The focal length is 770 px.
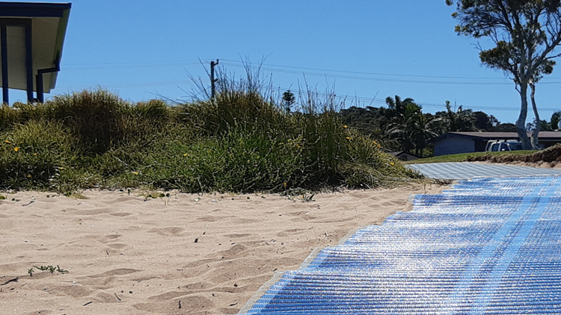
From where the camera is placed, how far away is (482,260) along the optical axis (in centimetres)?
337

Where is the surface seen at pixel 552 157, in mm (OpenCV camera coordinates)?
(3852, 10, 10890)

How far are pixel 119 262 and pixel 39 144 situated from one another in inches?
153

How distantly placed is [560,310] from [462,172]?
5.85 m

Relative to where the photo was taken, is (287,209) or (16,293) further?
(287,209)

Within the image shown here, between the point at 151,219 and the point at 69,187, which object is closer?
the point at 151,219

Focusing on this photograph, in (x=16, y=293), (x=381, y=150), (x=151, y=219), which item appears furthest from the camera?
(x=381, y=150)

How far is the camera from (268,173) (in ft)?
22.1

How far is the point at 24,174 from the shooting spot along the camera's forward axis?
6.58 m

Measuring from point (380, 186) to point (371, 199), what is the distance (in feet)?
3.30

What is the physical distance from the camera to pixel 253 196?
6233 mm

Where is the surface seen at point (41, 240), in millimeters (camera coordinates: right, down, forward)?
(-1303, 458, 4220)

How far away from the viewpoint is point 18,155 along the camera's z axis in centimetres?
666

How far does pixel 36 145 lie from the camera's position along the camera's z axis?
717 centimetres

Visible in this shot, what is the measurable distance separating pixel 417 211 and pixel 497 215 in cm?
56

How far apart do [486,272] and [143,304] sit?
1.39 m

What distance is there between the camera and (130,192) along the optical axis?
6.39 m

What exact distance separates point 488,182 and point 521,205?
67.0 inches

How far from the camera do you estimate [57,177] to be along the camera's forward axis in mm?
6703

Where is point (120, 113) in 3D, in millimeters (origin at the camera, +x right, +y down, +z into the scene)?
(-1706, -468, 8353)

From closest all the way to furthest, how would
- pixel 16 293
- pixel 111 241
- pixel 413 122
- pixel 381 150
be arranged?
pixel 16 293 → pixel 111 241 → pixel 381 150 → pixel 413 122

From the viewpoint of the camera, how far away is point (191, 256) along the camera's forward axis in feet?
12.4

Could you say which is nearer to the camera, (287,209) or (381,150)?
(287,209)
